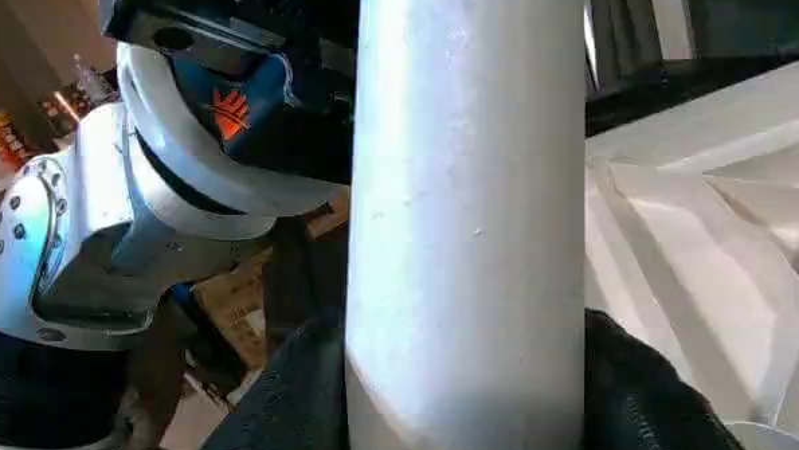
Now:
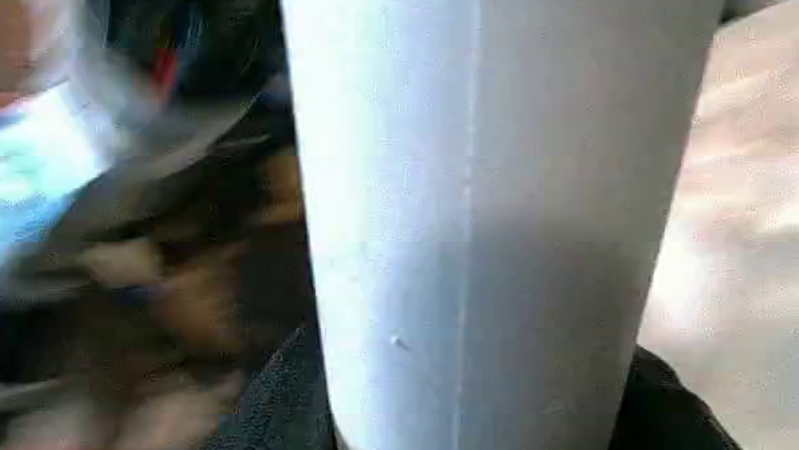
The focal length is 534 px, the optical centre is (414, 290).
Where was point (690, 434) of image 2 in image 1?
on the gripper
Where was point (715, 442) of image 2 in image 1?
on the gripper
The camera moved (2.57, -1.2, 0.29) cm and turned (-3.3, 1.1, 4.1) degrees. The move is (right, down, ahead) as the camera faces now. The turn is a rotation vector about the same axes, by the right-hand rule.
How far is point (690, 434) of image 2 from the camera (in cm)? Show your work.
In image 1: it moves with the camera, so can't triangulate
Depth ≈ 6.7 cm
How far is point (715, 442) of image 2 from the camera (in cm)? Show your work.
In image 1: it moves with the camera, so can't triangulate
Depth ≈ 6.7 cm
